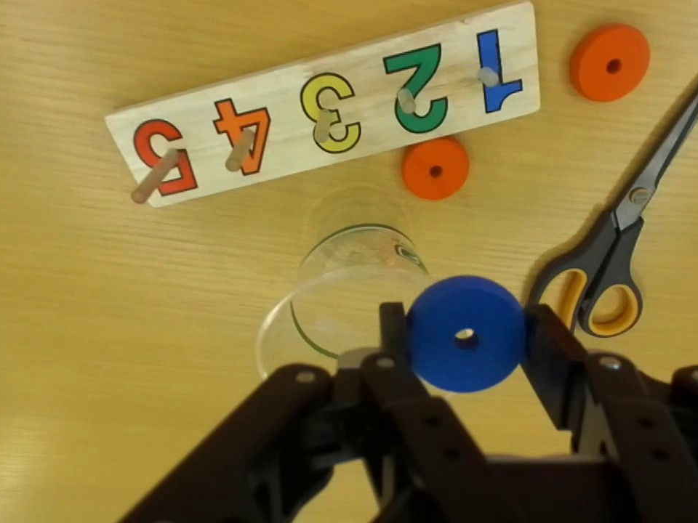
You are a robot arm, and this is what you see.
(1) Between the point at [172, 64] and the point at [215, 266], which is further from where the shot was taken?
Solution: the point at [215, 266]
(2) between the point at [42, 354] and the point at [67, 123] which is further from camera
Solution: the point at [42, 354]
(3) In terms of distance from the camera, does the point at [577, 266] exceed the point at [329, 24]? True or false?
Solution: true
